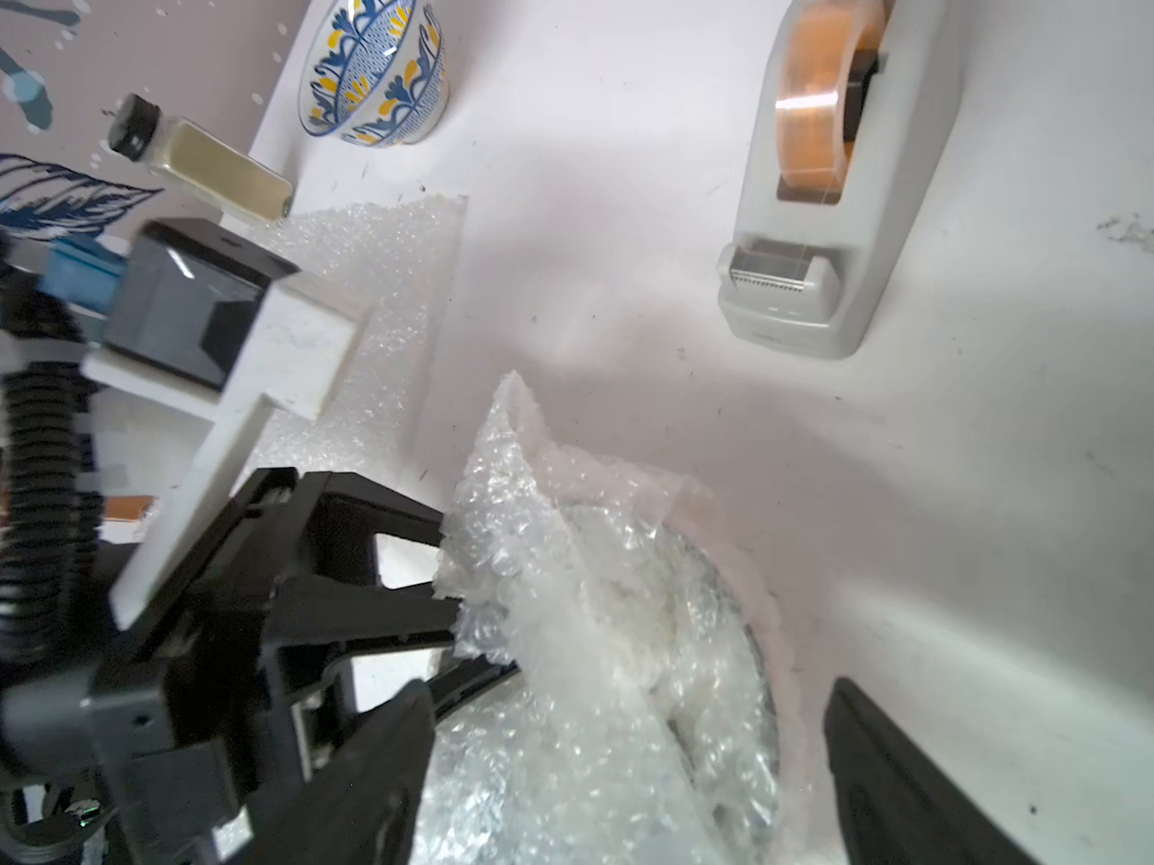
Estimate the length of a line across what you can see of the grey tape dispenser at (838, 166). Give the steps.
Real size ~ 6.4 cm
Opposite edges: (749, 145), (926, 188)
Size in pixels = sqrt((926 - 749)**2 + (188 - 145)**2) = 182 px
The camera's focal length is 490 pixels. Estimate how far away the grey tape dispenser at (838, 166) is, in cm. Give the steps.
Distance from the camera = focal length * real size / size in pixels = 490 * 6.4 / 182 = 17.2 cm
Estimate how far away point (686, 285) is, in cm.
21.9
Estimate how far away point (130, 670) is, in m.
0.108
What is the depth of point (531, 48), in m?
0.309
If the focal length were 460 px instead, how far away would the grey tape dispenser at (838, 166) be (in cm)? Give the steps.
Distance from the camera = focal length * real size / size in pixels = 460 * 6.4 / 182 = 16.2 cm
